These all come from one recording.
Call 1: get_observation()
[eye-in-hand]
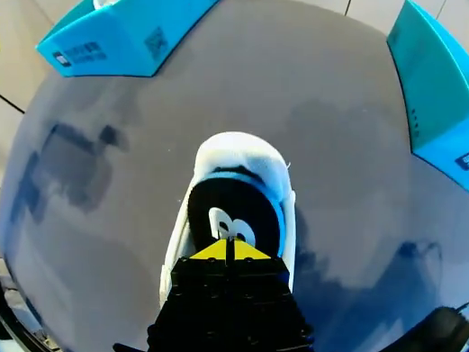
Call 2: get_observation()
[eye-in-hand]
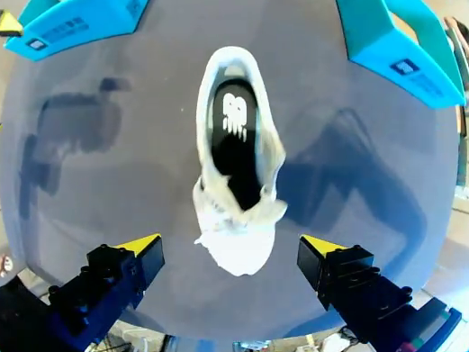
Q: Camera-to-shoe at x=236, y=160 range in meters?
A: 0.233 m.
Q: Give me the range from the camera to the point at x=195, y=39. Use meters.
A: 0.248 m.
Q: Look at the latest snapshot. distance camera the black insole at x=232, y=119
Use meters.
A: 0.226 m.
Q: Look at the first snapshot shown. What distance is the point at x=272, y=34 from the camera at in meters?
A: 0.249 m.
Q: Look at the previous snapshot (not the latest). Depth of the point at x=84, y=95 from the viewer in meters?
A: 0.261 m.
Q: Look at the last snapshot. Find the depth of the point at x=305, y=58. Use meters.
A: 0.262 m.
